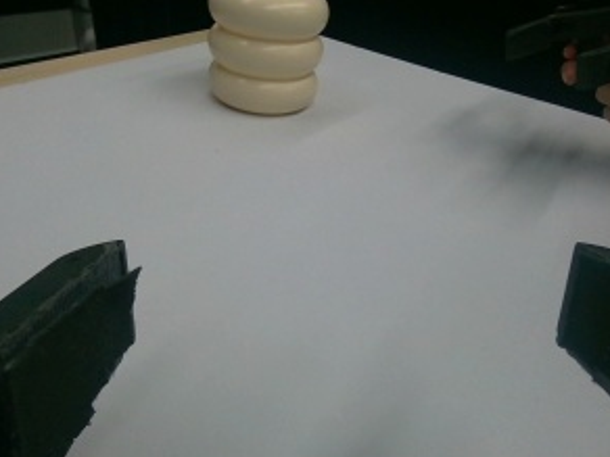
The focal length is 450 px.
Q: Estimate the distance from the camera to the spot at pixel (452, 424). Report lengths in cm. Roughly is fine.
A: Approx. 19 centimetres
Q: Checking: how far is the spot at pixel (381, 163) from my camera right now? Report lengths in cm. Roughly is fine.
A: Approx. 36 centimetres
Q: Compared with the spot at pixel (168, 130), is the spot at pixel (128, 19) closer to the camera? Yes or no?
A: No
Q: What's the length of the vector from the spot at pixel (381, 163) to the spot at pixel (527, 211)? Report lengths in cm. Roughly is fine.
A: Approx. 11 centimetres
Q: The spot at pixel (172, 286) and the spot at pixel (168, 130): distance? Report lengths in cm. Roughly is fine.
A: Approx. 18 centimetres
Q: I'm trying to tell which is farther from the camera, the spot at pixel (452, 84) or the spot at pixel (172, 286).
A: The spot at pixel (452, 84)
